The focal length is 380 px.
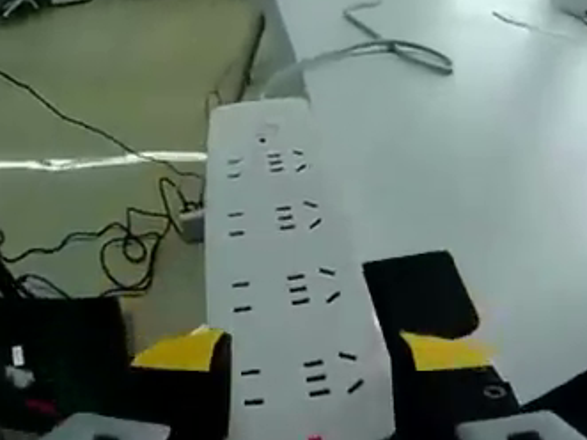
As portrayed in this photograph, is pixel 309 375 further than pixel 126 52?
No

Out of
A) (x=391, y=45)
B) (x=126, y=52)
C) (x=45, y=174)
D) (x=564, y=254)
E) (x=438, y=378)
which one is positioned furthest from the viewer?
(x=126, y=52)

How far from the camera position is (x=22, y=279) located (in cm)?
90.5

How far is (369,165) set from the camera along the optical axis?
241mm

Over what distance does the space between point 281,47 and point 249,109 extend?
20.8cm

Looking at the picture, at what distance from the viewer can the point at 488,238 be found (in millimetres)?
207

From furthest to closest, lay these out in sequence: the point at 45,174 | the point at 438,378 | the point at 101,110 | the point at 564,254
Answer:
1. the point at 101,110
2. the point at 45,174
3. the point at 564,254
4. the point at 438,378

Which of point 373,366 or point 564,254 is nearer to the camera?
point 373,366

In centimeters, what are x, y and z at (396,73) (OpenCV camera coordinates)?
(10.1, -14.1, 33.4)

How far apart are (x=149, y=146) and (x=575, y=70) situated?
4.446 feet

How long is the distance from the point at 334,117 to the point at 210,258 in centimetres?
15.4

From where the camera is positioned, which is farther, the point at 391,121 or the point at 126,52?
the point at 126,52

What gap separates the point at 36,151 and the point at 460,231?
62.55 inches

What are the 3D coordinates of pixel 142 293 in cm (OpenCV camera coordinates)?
(-40.9, 21.2, 95.0)

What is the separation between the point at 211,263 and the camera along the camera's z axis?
173 mm

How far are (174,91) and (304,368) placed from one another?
66.58 inches

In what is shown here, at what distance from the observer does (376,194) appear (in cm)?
22.4

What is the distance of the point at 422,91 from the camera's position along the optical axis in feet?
1.04

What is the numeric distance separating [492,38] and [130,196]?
1.13m

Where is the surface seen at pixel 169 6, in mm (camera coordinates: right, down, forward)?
(-979, -1600, 2397)

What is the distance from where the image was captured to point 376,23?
0.43 m

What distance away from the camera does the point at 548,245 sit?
0.677 feet

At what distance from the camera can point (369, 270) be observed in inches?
7.32
